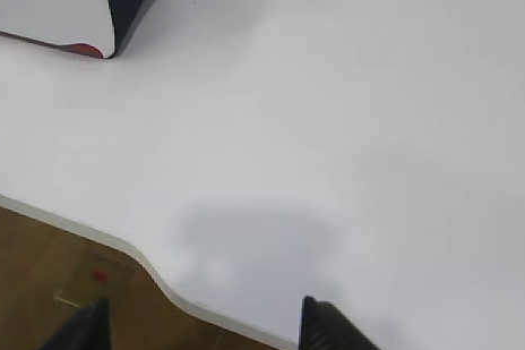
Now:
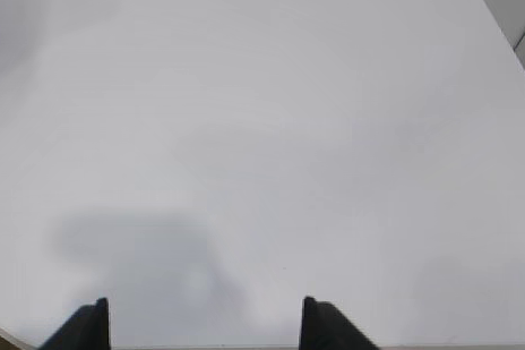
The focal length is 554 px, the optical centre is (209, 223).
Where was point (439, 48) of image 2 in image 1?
out of view
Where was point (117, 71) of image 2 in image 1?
[326, 61]
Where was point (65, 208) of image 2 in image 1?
[239, 177]
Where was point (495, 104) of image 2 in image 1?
out of view
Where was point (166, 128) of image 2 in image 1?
[358, 130]
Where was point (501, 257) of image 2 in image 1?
out of view
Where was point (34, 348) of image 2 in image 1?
[175, 294]
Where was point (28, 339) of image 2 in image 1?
[173, 284]
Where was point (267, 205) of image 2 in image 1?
[440, 239]
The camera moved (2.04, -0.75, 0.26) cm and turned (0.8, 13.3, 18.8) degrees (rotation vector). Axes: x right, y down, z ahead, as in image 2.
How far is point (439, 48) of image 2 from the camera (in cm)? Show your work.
Match in image 1: out of view, so can't triangulate
Estimated depth ≈ 51.5 cm
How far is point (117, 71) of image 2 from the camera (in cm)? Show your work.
Match in image 1: (326, 61)
Lens distortion: small
With the camera's turn undone = (326, 61) rotated by (-0.8, -13.3, -18.8) degrees = (142, 63)
Parallax in x = 142 - 117 = 25 px
Pixels from centre = 142 - 209 = -67 px
Depth = (focal length * move right - pixels from centre * move ahead) / parallax = (554 * 2.04 - (-67) * 0.26) / 25 = (1130.16 - (-17.42)) / 25 = 1147.58 / 25 = 45.9 cm
